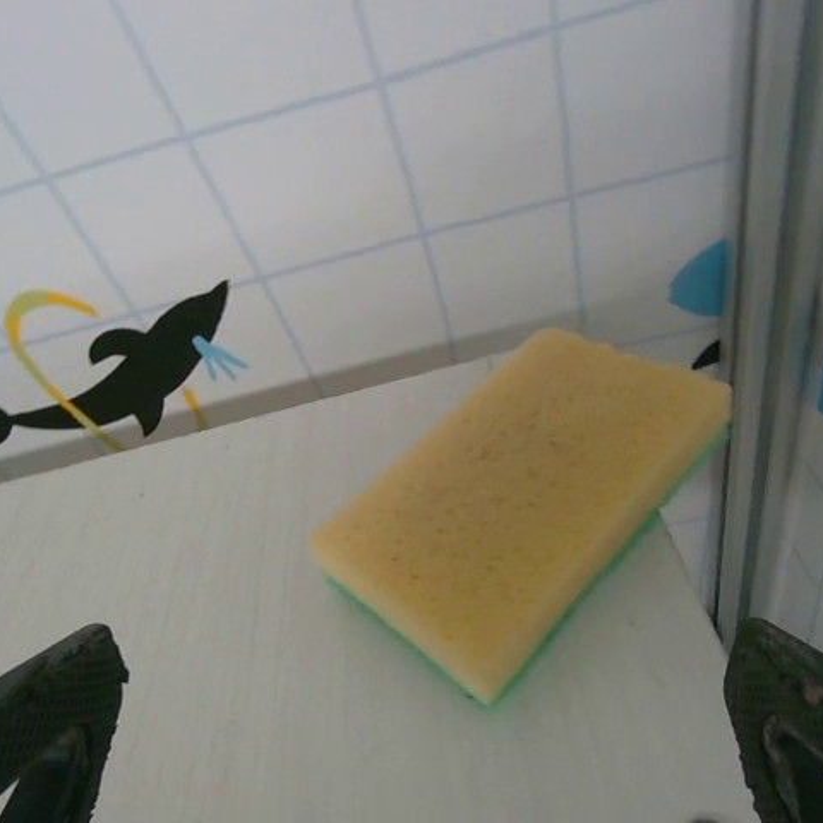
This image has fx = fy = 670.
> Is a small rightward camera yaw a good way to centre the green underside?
yes
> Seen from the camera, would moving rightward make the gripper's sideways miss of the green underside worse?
no
